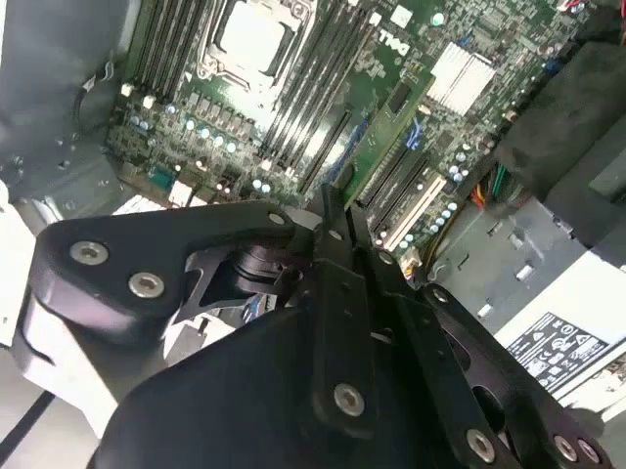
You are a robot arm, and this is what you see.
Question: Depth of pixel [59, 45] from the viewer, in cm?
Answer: The camera is 24.8 cm from pixel [59, 45].

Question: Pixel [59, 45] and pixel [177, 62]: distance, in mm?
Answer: approx 94 mm

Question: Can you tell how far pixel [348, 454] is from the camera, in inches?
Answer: It's 2.4 in away.

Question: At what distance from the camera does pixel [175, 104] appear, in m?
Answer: Roughly 0.344 m from the viewpoint.

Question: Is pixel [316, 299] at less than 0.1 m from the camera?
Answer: yes

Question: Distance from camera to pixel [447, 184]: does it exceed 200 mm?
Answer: yes

